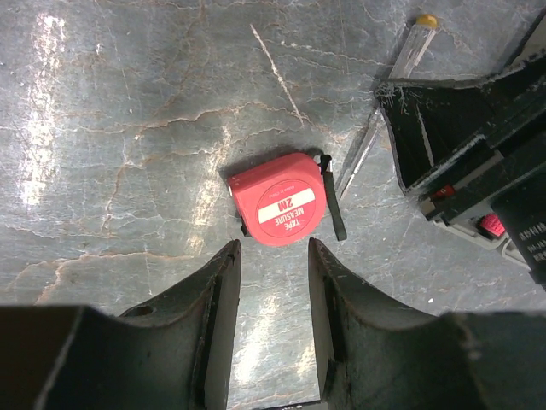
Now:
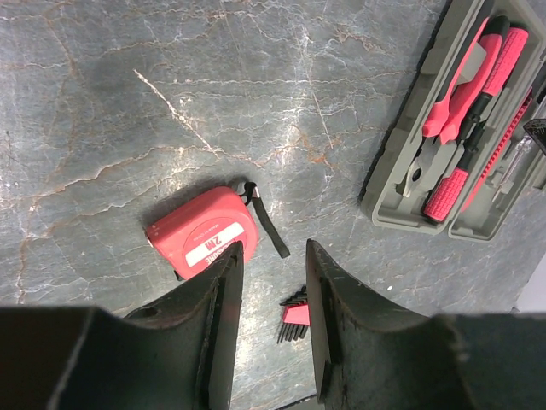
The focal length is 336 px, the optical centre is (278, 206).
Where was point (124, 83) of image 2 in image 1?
[239, 35]
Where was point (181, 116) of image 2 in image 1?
[280, 77]
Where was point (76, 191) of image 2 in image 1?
[176, 129]
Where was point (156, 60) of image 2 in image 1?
[271, 19]
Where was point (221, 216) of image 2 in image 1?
[298, 178]
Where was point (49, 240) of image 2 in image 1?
[143, 171]
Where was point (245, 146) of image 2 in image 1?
[328, 119]
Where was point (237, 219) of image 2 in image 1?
[311, 185]
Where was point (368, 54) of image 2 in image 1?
[456, 51]
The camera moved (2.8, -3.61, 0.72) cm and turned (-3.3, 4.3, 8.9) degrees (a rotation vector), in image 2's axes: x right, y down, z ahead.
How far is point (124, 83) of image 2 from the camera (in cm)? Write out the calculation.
Same point in image 1: (239, 35)
Lens distortion: small
Corrected for the turn = (239, 35) rotated by (3.3, -4.3, -8.9) degrees = (183, 18)
Disparity in y = 18 - 83 = -65 px
Pixels from centre = 18 - 206 = -188 px
Depth = (focal length × move down - pixels from centre × move ahead) / disparity = (336 × (-3.61) - (-188) × 0.72) / (-65) = (-1212.96 - (-135.36)) / (-65) = -1077.6 / (-65) = 16.6 cm
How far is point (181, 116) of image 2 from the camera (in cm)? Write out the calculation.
Same point in image 1: (280, 77)
Lens distortion: small
Corrected for the turn = (280, 77) rotated by (3.3, -4.3, -8.9) degrees = (232, 57)
Disparity in y = 57 - 116 = -59 px
Pixels from centre = 57 - 206 = -149 px
Depth = (focal length × move down - pixels from centre × move ahead) / disparity = (336 × (-3.61) - (-149) × 0.72) / (-59) = (-1212.96 - (-107.28)) / (-59) = -1105.68 / (-59) = 18.7 cm
